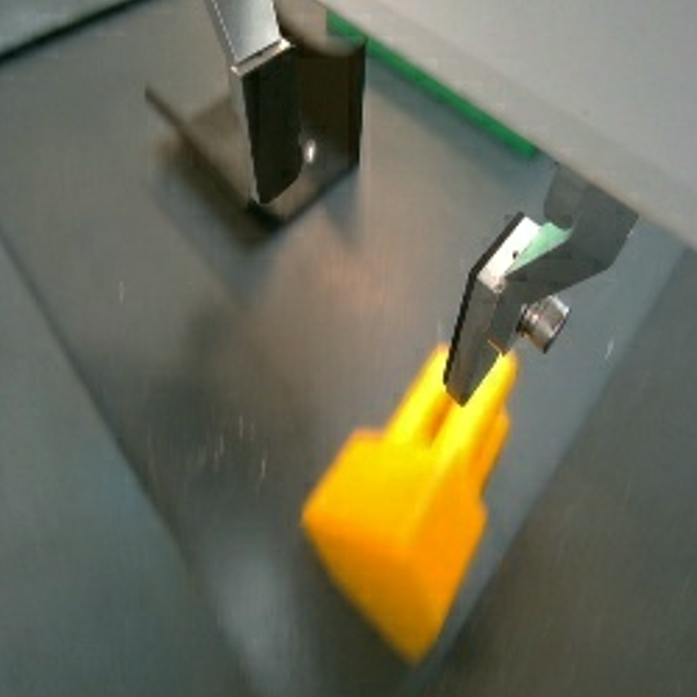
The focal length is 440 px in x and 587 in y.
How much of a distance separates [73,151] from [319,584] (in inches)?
12.19

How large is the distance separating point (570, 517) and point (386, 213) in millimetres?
191

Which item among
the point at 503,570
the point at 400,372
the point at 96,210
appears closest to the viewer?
the point at 503,570

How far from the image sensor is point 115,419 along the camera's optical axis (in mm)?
236

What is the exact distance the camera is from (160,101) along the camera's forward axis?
301 mm

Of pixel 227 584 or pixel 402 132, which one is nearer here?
pixel 227 584

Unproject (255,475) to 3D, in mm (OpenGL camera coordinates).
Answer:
(-49, -50, -226)

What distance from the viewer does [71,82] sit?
1.223ft

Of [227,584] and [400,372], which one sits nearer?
[227,584]

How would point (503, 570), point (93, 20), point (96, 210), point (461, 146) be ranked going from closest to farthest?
point (503, 570)
point (96, 210)
point (461, 146)
point (93, 20)

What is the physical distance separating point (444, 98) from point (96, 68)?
312 mm

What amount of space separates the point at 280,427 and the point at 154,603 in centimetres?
8.9

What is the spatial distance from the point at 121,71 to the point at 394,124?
0.25 meters

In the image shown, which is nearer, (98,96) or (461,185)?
(461,185)

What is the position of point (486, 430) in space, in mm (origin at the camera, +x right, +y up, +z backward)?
(61, -27, -192)

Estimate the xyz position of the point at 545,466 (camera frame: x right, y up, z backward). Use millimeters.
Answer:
(106, -48, -235)

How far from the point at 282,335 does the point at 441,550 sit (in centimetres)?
14.5

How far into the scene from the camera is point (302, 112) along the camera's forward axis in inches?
13.71

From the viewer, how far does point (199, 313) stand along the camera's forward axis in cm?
27.0

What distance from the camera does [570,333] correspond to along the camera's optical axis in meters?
0.28

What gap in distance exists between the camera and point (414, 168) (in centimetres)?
34.0

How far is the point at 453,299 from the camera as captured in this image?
0.930 ft

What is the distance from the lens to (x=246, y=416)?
0.787 feet
